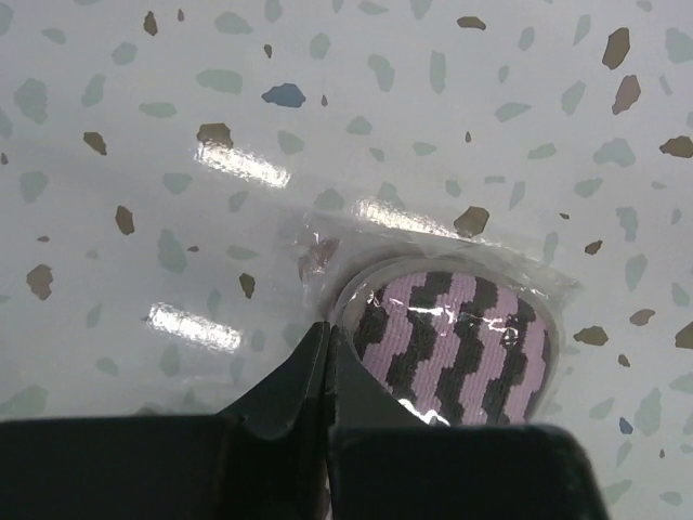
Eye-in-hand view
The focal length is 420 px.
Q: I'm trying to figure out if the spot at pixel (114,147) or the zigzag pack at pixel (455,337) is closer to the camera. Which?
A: The zigzag pack at pixel (455,337).
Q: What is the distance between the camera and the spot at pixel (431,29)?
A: 20.0cm.
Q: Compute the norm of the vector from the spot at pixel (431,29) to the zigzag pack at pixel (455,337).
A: 14.5cm.
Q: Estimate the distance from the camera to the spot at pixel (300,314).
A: 21.1cm.
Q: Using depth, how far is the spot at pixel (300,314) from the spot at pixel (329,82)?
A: 11.3cm.
